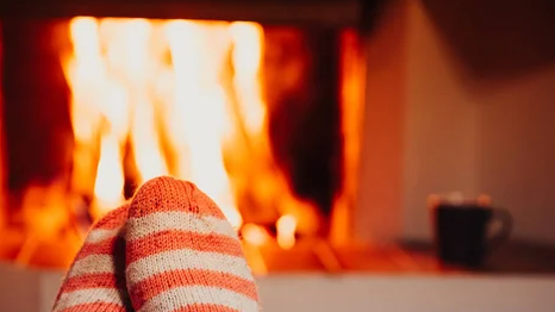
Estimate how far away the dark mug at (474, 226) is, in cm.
104.9
